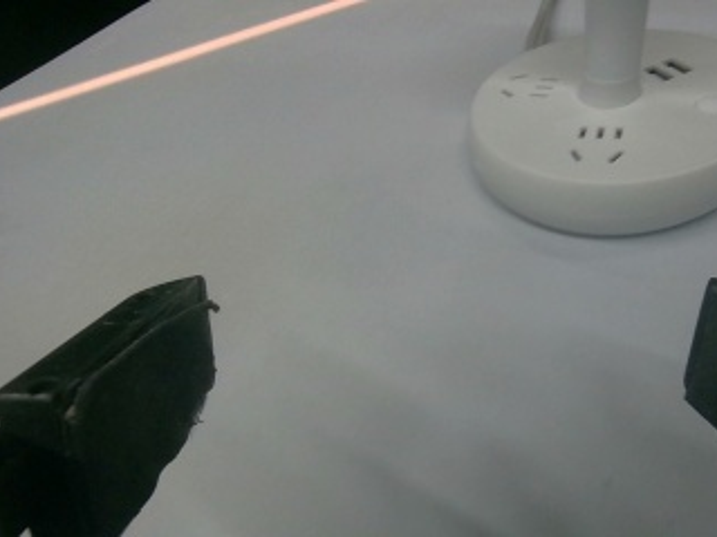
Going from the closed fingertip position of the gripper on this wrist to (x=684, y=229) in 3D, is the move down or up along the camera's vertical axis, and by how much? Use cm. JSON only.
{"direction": "up", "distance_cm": 2.4}

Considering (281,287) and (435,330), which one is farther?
(281,287)

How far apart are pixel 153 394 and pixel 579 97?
0.638 feet

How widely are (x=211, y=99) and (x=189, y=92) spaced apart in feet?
0.10

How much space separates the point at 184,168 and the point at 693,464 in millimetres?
294

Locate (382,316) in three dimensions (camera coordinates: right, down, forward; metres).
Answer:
(0.010, 0.019, 0.191)

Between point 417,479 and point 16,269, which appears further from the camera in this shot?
point 16,269

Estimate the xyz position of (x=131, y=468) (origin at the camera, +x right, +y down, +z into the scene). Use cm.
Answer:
(-3.0, 2.7, 6.7)

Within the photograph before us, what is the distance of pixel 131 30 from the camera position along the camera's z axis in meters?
0.53

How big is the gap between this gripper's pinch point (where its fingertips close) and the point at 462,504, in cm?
6.7

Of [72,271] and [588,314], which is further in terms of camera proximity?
[72,271]

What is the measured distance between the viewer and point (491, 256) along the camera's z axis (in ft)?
0.64

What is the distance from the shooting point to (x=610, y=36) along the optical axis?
16.9 cm

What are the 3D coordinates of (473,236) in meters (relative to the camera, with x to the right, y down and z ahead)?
(0.050, -0.014, 0.205)

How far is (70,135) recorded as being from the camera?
0.39 m

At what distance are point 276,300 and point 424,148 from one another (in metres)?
0.11

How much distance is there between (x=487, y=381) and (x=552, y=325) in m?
0.03

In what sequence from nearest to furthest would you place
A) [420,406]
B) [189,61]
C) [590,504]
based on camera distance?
[590,504], [420,406], [189,61]

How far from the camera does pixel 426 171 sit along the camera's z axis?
24.2cm

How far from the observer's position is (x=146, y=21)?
53.6 cm

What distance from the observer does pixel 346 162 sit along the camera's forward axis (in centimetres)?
26.7

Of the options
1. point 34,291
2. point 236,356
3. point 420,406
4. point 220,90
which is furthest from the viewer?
point 220,90

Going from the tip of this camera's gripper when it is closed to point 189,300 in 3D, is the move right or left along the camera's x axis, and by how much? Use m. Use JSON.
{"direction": "left", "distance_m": 0.046}

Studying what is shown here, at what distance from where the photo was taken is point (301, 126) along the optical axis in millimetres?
305

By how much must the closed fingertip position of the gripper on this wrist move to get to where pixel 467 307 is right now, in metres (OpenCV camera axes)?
(0.023, 0.006, 0.070)

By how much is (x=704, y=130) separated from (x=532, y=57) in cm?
9.2

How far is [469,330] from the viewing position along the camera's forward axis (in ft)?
0.57
